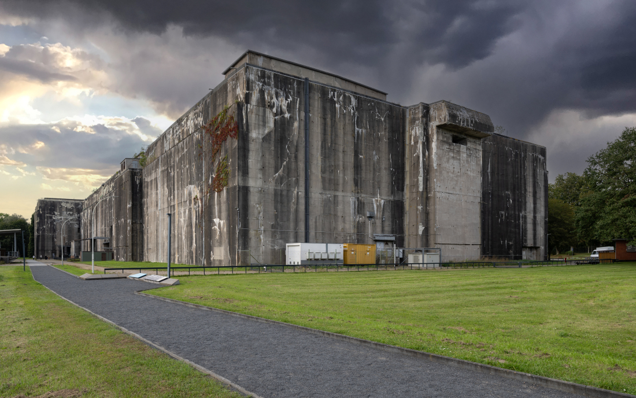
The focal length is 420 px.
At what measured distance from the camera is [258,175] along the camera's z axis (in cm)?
4297

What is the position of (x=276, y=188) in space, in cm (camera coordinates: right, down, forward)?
(-435, -111, 4403)

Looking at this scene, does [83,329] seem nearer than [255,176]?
Yes

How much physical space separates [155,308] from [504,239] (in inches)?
2274

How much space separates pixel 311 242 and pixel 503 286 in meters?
26.3

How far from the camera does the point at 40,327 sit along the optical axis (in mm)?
11312

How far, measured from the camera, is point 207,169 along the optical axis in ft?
157

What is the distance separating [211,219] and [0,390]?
40503mm

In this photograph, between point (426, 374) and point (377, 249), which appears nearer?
point (426, 374)

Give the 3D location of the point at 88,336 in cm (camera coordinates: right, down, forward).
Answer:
(-549, 330, 1016)

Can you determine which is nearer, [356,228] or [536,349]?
[536,349]

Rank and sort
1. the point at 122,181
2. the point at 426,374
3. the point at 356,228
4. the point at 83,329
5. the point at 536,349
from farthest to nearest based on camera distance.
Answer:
the point at 122,181 → the point at 356,228 → the point at 83,329 → the point at 536,349 → the point at 426,374

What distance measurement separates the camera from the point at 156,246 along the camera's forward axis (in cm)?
6475

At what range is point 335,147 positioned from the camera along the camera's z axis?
48.3 metres

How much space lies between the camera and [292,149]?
148 ft

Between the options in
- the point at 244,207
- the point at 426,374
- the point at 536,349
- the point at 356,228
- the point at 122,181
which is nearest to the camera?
the point at 426,374

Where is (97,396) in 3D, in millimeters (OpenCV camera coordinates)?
(-3255, 2914, 6262)

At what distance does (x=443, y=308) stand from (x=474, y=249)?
4461 centimetres

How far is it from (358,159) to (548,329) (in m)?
39.7

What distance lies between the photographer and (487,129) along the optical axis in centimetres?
5612

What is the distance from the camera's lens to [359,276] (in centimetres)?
3056

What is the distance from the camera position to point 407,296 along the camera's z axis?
18344 millimetres

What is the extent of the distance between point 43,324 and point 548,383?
1245cm
